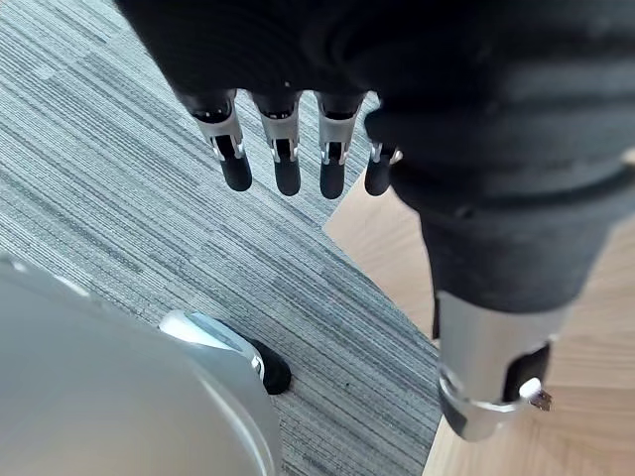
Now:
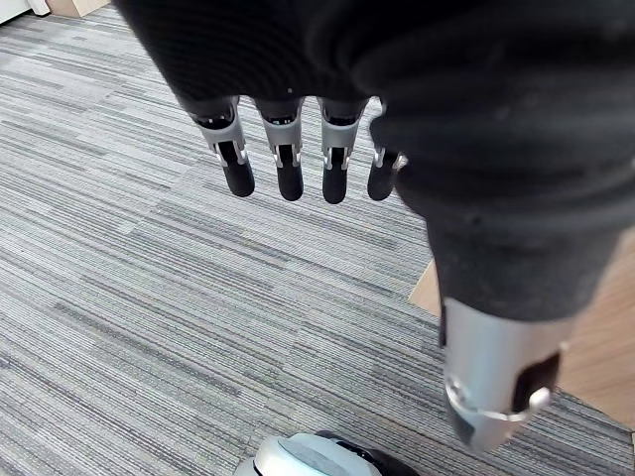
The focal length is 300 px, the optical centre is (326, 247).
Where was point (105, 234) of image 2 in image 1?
[18, 72]
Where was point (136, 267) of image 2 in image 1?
[49, 119]
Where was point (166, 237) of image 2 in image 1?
[89, 97]
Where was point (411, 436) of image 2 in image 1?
[289, 336]
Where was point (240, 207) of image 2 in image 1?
hidden
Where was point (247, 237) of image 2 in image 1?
[183, 126]
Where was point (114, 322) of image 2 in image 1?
[14, 171]
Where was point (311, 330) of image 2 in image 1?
[227, 234]
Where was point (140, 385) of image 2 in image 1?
[35, 240]
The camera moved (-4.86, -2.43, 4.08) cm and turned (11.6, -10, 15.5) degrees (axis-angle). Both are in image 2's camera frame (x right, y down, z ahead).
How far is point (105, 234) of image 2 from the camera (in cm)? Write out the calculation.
Match in image 1: (18, 72)
Lens distortion: too large to triangulate
Depth by eye ≈ 70.8 cm
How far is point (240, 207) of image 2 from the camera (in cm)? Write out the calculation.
Match in image 1: hidden, so can't triangulate
Depth by eye ≈ 76.2 cm
